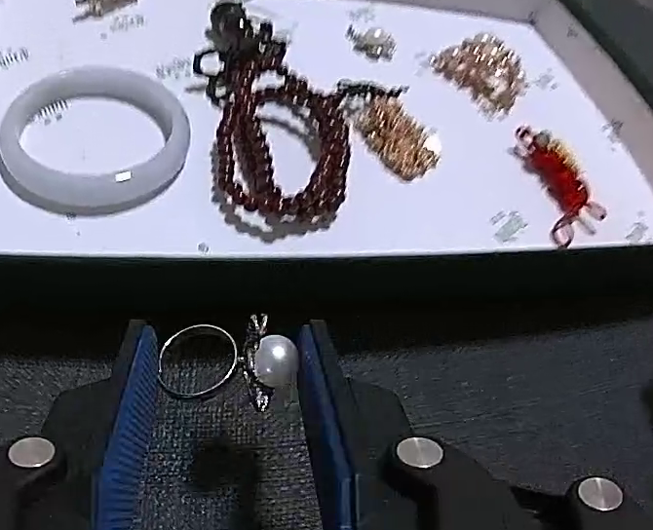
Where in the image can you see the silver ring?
[195,359]

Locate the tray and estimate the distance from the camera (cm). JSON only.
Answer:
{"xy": [288, 267], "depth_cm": 14.8}

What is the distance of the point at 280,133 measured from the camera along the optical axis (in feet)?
0.74

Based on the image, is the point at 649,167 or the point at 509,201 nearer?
the point at 509,201

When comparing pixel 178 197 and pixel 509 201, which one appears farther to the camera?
pixel 509 201

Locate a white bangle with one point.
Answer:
(94, 138)

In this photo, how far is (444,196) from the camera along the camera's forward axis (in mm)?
229

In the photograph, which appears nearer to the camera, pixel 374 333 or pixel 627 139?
pixel 374 333

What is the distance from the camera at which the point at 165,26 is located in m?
0.26

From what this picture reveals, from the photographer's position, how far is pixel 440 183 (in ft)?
0.77

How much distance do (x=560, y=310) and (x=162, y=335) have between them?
0.458ft

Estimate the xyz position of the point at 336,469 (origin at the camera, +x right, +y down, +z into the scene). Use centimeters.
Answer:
(0.2, 2.9, 8.1)

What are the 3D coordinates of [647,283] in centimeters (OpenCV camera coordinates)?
(12.7, 1.0, 21.2)

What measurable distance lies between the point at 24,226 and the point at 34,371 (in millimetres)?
52

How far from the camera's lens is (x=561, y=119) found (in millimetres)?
288

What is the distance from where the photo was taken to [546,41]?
339 millimetres

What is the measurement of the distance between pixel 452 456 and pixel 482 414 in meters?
0.10

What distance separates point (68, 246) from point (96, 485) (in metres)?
0.12

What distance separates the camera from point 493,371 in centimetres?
18.7

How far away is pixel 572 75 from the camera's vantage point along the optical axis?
1.053 ft
